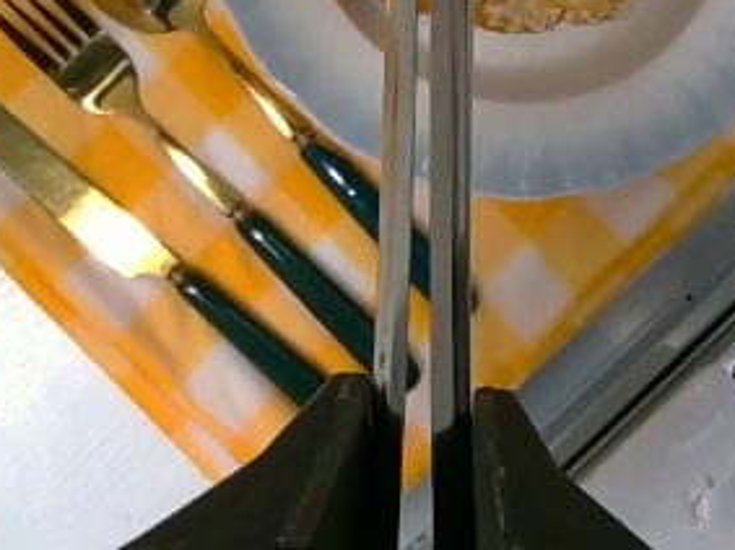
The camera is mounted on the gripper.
What's the depth of the knife at column 74, row 190 in this frame?
=> 34.6 cm
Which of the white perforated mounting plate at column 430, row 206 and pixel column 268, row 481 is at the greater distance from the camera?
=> I'd need a view that shows the white perforated mounting plate, and this one doesn't.
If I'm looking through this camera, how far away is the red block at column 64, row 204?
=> I can't find the red block in this picture.
